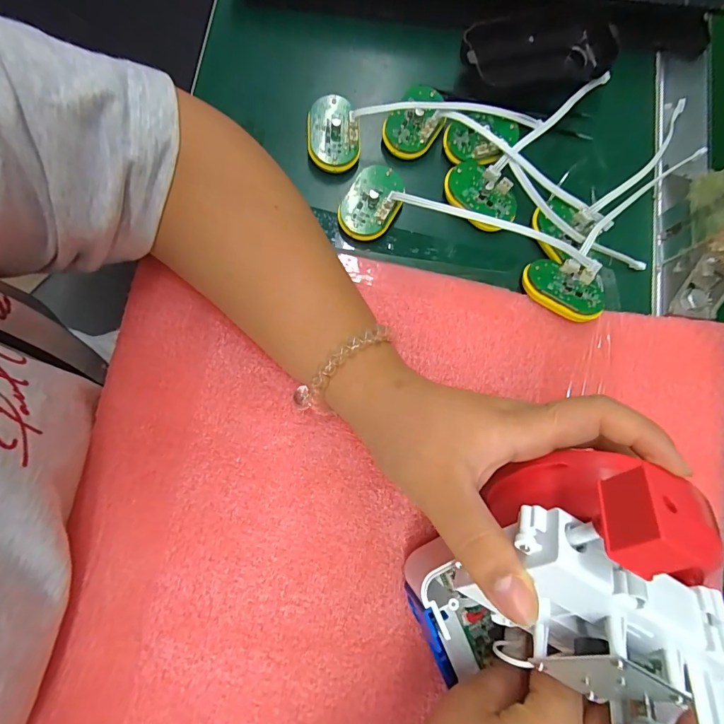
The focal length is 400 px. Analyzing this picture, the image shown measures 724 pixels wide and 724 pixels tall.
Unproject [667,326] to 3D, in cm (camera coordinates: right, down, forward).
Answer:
(20.5, -2.4, 26.5)

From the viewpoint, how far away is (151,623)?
0.22 metres

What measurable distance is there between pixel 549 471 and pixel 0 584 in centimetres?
25.2

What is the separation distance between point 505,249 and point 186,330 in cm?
22.2

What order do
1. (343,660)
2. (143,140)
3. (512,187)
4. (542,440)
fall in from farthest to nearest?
(512,187)
(343,660)
(143,140)
(542,440)

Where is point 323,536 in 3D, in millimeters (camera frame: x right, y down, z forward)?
(-23, 103, 233)

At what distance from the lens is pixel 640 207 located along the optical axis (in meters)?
0.28

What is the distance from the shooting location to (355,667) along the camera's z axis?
8.81 inches

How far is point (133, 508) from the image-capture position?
0.754 feet

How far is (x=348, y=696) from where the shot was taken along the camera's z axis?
220mm

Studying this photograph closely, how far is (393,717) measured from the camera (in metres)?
0.22

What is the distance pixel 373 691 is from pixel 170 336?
0.24 metres

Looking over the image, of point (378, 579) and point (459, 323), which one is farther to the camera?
point (459, 323)

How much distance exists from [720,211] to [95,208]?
0.35m

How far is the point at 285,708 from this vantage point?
21.7 cm

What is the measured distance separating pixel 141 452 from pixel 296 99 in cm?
28.5

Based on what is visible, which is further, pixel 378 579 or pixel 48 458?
pixel 378 579

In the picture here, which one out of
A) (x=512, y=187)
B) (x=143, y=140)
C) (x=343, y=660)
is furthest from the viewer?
(x=512, y=187)

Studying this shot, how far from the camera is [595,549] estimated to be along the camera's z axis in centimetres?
13.3

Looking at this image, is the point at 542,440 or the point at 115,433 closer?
the point at 542,440

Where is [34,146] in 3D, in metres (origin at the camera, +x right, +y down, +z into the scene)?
(-0.136, -0.090, 0.165)

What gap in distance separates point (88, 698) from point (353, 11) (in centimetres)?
47.4

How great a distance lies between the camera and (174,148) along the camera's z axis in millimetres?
195
